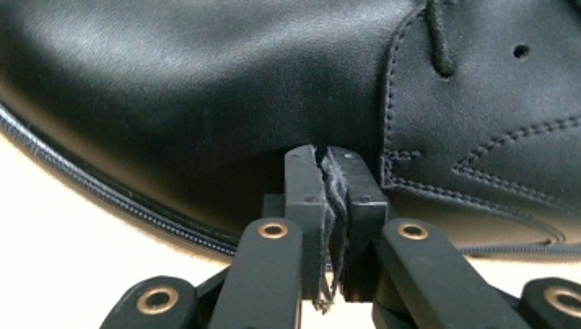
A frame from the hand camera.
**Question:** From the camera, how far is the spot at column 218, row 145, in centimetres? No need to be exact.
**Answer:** Close to 11cm.

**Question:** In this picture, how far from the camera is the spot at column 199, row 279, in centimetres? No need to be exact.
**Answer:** 12cm.

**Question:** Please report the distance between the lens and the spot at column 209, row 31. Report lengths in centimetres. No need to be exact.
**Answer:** Close to 11cm.

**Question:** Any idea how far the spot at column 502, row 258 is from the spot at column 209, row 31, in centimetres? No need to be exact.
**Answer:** About 16cm.

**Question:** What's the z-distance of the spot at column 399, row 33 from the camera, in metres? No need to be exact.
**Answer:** Somewhere near 0.10m.

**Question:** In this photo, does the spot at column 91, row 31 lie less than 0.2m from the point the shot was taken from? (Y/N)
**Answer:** Y.

